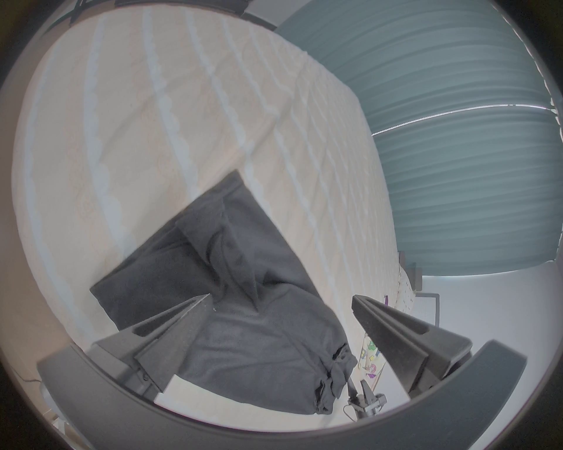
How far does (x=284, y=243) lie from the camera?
19.9 cm

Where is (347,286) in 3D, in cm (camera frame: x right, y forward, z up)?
(16.8, 35.1, -15.6)

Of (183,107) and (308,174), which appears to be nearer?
(183,107)

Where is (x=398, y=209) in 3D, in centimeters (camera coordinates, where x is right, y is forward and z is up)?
(121.8, 133.2, 16.0)

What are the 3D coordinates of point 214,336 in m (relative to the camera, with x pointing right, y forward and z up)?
(-0.065, 0.120, -0.108)

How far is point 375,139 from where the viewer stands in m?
1.168

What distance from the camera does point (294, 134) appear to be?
0.249m

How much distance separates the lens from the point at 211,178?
14.4cm

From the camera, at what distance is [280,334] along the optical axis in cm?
17.2

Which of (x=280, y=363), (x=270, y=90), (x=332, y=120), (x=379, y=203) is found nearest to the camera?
(x=280, y=363)

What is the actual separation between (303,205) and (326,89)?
1.694ft

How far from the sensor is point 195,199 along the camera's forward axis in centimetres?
13.1

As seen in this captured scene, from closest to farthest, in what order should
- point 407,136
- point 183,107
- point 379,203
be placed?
point 183,107 < point 379,203 < point 407,136

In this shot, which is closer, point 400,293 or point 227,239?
point 227,239

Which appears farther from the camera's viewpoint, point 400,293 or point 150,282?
point 400,293

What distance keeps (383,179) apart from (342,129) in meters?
0.744

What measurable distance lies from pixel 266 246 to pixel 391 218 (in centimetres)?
121.5

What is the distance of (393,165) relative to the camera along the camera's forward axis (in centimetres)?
117.8

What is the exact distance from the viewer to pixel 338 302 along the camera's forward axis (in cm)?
31.3

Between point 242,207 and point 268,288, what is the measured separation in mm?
96

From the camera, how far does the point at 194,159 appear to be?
0.430ft

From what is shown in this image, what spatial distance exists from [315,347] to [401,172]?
5.220ft

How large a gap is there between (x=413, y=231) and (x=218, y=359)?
1.916 metres
